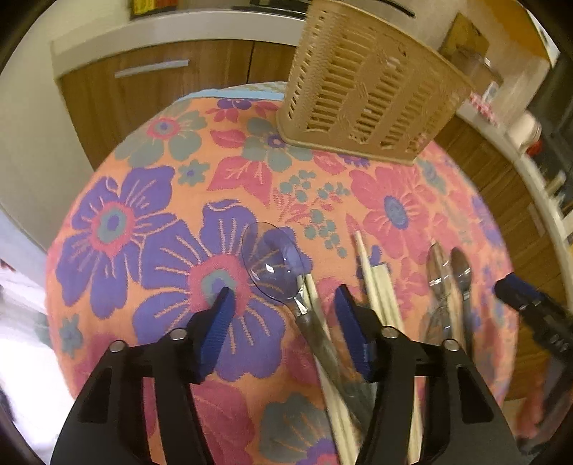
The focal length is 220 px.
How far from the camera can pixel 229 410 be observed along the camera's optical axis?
93 mm

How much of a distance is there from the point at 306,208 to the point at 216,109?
15.4cm

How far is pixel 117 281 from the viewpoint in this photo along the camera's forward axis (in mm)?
108

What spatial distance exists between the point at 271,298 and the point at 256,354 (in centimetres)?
3.6

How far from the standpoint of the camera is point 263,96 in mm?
237

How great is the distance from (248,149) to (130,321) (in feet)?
0.542

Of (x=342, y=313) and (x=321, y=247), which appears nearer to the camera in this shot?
(x=342, y=313)

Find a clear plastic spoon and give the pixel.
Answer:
[272, 265]

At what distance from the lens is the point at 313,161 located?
19.6 cm

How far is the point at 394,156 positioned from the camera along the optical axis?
9.05 inches

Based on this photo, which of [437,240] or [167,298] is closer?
[167,298]

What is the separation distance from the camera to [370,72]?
0.432 ft

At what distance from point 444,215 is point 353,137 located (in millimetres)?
149

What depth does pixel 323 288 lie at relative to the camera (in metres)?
0.142

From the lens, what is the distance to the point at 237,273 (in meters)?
0.132

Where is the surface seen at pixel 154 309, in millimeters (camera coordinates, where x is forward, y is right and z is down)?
(109, -78, 43)

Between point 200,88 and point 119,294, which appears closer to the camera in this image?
point 119,294

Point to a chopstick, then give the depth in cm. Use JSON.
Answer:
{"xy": [319, 315], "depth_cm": 13.0}

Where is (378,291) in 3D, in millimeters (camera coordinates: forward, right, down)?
(148, 67, 40)

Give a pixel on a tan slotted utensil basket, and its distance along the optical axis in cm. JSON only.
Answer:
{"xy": [365, 86], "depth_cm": 14.5}
